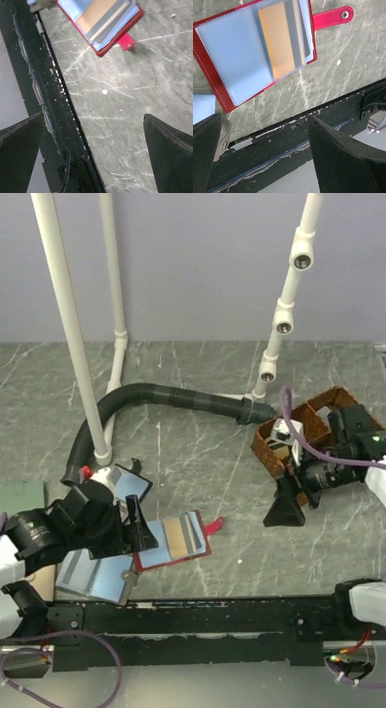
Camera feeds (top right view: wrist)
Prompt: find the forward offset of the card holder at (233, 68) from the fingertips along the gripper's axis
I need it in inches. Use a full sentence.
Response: In the pointing direction, the distance still to close between the jaws and the card holder at (233, 68) is 2.5 inches.

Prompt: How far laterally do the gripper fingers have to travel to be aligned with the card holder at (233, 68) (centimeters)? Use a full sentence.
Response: Seen from the wrist camera, the card holder at (233, 68) is offset from the fingertips by 3.6 centimeters left.

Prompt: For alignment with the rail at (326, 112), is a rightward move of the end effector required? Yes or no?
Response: yes

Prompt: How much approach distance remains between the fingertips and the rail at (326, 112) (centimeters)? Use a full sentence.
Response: The approach depth from the fingertips to the rail at (326, 112) is about 11.1 centimeters.

